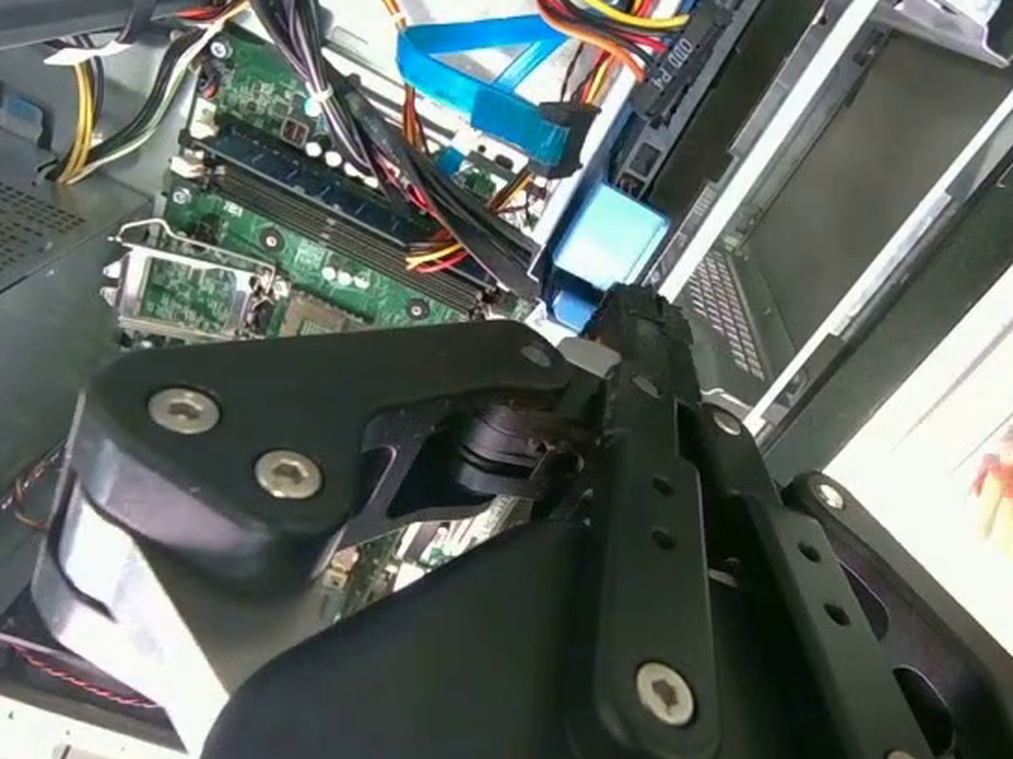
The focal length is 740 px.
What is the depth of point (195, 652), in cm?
6.2
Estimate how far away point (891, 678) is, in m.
0.08
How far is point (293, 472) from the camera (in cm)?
7.0
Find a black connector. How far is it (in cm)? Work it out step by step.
Location: (686, 56)
Endpoints: (640, 115), (721, 7)
Size in pixels = √((721 - 640)² + (115 - 7)²) = 135 px
Physical size ≈ 3.1 cm
Distance = focal length × physical size / size in pixels = 740 × 3.1 / 135 = 17.0 cm
